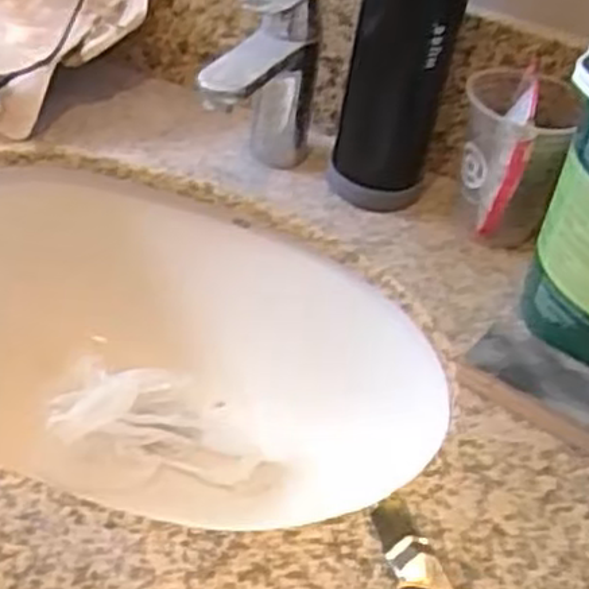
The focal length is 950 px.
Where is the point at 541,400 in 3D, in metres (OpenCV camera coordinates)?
(0.160, 0.069, 0.627)

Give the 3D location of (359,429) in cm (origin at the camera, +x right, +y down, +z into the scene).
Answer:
(5.8, 12.1, 85.9)

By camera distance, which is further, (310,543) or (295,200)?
(295,200)

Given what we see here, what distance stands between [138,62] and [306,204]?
0.256 m

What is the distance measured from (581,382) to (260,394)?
1.041 feet

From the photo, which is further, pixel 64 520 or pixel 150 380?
pixel 150 380

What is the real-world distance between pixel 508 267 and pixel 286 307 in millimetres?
203

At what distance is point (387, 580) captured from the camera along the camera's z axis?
0.516 m

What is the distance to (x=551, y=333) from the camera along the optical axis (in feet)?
2.205

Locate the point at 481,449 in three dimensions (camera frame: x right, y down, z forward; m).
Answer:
(0.117, 0.097, 0.603)

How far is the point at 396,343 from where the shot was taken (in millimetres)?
852

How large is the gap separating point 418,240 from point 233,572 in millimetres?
347

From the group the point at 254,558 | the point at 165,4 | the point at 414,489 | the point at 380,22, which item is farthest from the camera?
the point at 165,4

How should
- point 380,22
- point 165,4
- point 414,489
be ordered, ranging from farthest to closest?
point 165,4, point 380,22, point 414,489

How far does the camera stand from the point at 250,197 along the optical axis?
2.549 ft

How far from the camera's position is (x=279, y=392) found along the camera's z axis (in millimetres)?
860

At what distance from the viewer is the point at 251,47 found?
72.5 cm

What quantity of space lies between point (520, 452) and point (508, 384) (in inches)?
1.87

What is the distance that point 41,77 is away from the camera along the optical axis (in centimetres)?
78.2

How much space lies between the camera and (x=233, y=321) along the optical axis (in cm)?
85.1

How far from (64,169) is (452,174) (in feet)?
1.109

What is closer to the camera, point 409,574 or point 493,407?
point 409,574

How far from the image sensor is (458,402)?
0.630 meters
